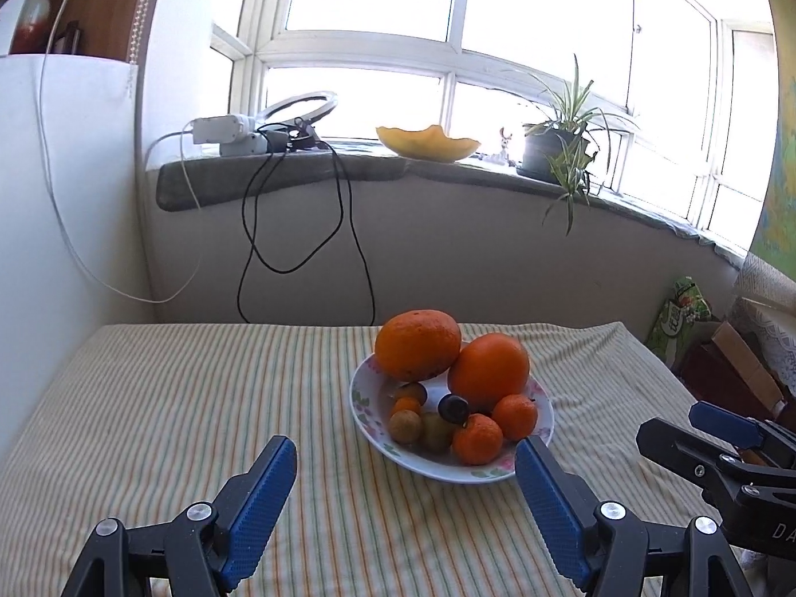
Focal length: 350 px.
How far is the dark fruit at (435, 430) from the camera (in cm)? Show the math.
True size ≈ 2.7 cm
Opposite edges: (428, 451), (441, 417)
Size in the image = √((441 - 428)² + (451 - 417)²) = 36 px
Distance = focal length · true size / size in the image = 350 · 2.7 / 36 = 26.3 cm
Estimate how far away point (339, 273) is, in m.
0.57
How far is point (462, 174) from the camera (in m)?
0.52
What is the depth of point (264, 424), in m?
0.28
